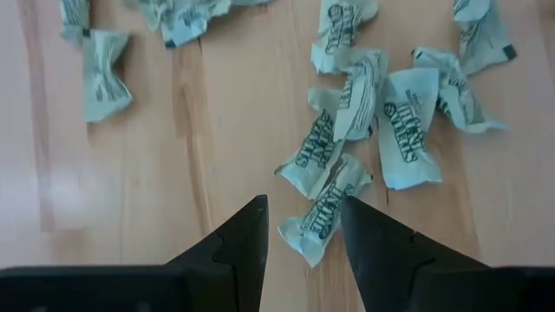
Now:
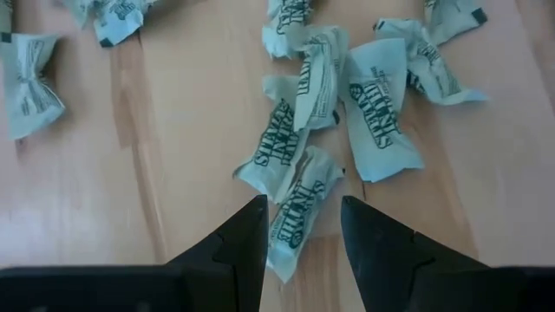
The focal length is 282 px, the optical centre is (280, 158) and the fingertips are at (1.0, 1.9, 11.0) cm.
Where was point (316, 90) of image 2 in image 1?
[355, 107]
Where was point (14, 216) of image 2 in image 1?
[83, 187]
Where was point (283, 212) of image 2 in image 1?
[317, 208]
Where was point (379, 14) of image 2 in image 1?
[418, 41]
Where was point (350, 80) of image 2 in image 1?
[386, 99]
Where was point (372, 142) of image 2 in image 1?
[399, 156]
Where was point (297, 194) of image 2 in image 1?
[331, 194]
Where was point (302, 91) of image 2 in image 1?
[343, 105]
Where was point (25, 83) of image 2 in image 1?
[100, 74]
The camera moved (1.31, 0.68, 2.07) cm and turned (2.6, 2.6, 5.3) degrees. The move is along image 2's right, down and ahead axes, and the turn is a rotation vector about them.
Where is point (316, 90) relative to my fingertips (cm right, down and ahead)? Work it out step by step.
Match in image 1: (355, 107)
Lens distortion: small
Corrected for the turn = (355, 107) rotated by (-2.6, -2.6, -5.3) degrees = (337, 115)
Disparity in y = 115 - 90 = 25 px
Pixels from centre = 115 - 158 = -43 px
Depth = (focal length * move down - pixels from centre * move ahead) / disparity = (282 * 0.68 - (-43) * 2.07) / 25 = (191.76 - (-89.01)) / 25 = 280.77 / 25 = 11.2 cm
Right of the camera = (x - centre x) * depth / focal length = (316 - 280) * 11.2 / 282 = 1.4 cm
Down from the camera = (y - centre y) * depth / focal length = (90 - 158) * 11.2 / 282 = -2.7 cm
From the fingertips = (right, down, depth) - fingertips = (1.4, -2.7, 11.2) - (1.0, 1.9, 11.0) = (0.4, -4.6, 0.2) cm
If I closed now, would that point be between the fingertips? no
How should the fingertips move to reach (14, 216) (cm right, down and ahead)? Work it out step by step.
Match in image 1: (83, 187)
Lens distortion: small
Corrected for the turn = (83, 187) rotated by (-2.6, -2.6, -5.3) degrees = (66, 221)
Disparity in x = 66 - 14 = 52 px
Pixels from centre = 66 - 280 = -214 px
Depth = (focal length * move right - pixels from centre * move ahead) / disparity = (282 * 1.31 - (-214) * 2.07) / 52 = (369.42 - (-442.98)) / 52 = 812.4 / 52 = 15.6 cm
Right of the camera: about -14.9 cm
Down from the camera: about 3.2 cm
From the fingertips = (right, down, depth) - fingertips = (-14.9, 3.2, 15.6) - (1.0, 1.9, 11.0) = (-15.9, 1.3, 4.6) cm
If I closed now, would that point be between the fingertips? no
